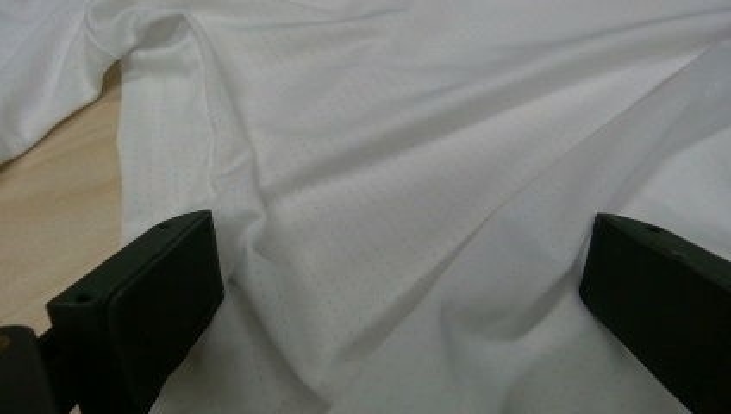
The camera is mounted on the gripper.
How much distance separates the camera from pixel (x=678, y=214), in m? 0.094
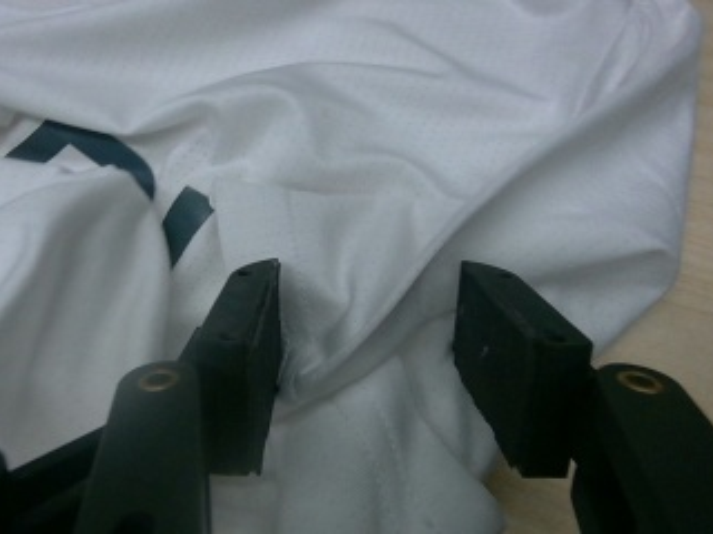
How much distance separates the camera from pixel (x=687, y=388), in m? 0.119
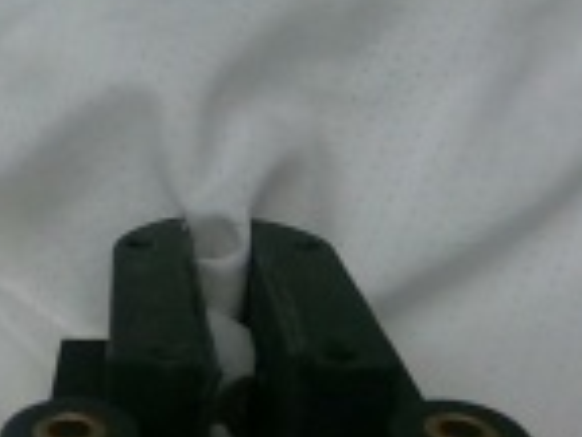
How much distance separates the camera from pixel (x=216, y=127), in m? 0.141
